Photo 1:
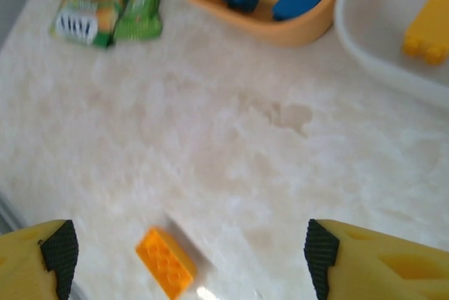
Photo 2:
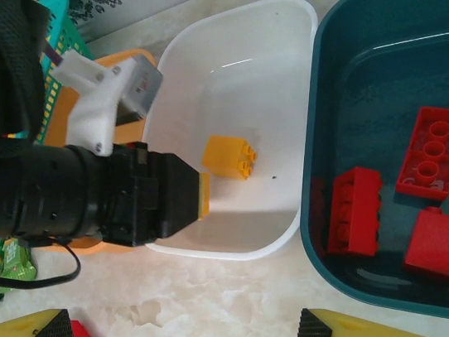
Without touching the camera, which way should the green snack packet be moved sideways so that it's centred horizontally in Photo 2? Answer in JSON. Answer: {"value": "right"}
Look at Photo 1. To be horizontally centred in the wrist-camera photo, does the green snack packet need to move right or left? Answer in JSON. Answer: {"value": "right"}
